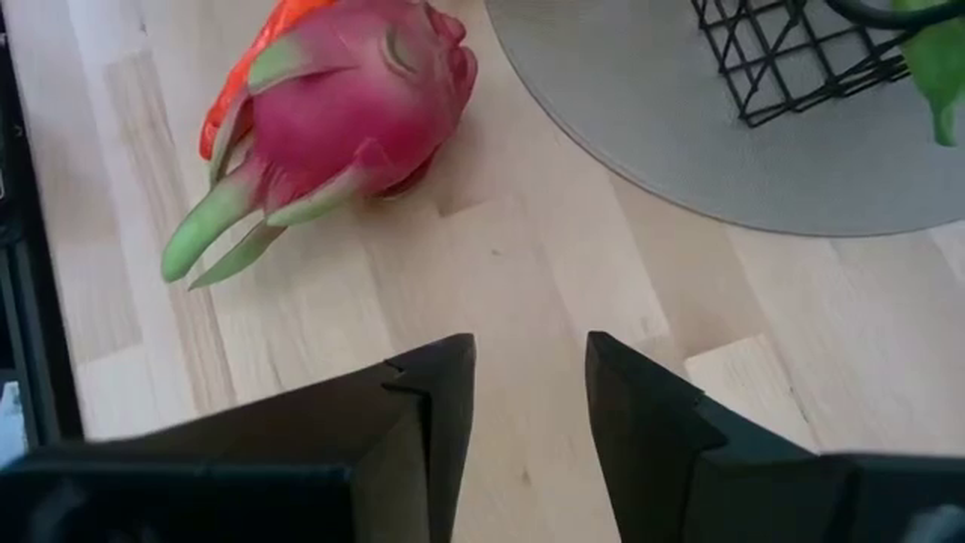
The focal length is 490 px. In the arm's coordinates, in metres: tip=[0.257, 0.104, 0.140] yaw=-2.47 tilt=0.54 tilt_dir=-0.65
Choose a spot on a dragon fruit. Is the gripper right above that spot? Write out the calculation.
Dragon fruit: at (347, 110)
Going straight down, the gripper lands at: (547, 354)
Gap right in the picture ≈ -0.075 m
Gap up in the picture ≈ 0.097 m
Picture right, in the arm's axes = (cos(yaw), sin(yaw)) = (cos(-2.47), sin(-2.47)) = (-0.783, -0.622)
Picture up, in the arm's axes = (-sin(yaw), cos(yaw)) = (0.622, -0.783)
Move = gap right × picture right + gap up × picture up = -0.075 × (-0.783, -0.622) + 0.097 × (0.622, -0.783) = (0.119, -0.029) m
New position = tip + move = (0.257, 0.104) + (0.119, -0.029) = (0.376, 0.075) m
Length of the move = √(0.119² + (-0.029)²) = 0.122 m
Lined up (within 0.02 m)? 0.122 ≥ 0.02, so no
